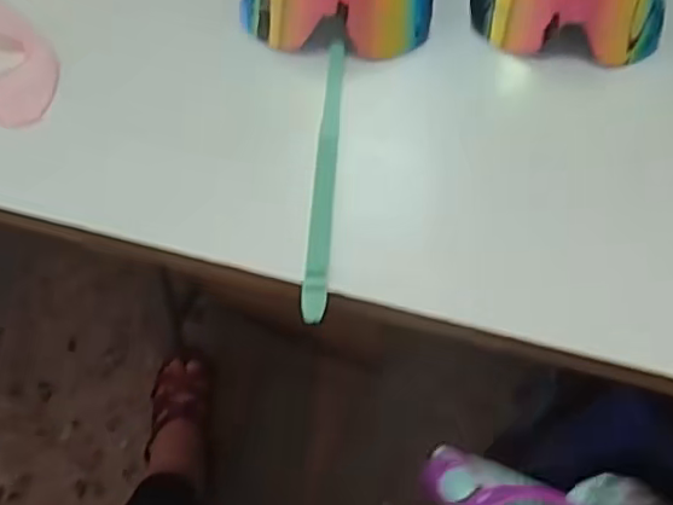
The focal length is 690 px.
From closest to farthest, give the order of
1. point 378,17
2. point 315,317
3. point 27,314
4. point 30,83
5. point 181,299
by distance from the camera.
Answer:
point 315,317
point 30,83
point 378,17
point 181,299
point 27,314

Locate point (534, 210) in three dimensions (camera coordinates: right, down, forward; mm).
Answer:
(145, -31, 509)

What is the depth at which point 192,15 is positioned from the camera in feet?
1.760

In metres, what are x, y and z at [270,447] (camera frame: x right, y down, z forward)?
(-0.097, 0.286, 1.019)

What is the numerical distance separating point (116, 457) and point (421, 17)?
850mm

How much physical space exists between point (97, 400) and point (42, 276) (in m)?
0.313

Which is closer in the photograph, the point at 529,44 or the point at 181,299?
the point at 529,44

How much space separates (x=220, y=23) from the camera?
1.752ft

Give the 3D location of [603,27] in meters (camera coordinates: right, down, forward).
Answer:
(0.188, -0.158, 0.487)

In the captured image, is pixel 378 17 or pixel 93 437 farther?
pixel 93 437

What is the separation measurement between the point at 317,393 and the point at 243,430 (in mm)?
122

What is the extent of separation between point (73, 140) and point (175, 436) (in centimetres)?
61.2

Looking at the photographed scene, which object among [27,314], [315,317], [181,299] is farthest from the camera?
[27,314]

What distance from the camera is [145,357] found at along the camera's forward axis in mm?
1172

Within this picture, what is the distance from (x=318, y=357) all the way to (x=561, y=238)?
0.602 meters

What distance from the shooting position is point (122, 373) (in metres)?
1.157

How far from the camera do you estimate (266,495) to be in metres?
1.000

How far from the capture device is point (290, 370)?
1055 mm

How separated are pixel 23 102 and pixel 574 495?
1.224 ft

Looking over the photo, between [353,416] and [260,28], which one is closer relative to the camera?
[260,28]

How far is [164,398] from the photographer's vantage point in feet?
3.393

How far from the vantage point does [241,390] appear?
104.7 centimetres

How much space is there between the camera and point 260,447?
40.19 inches
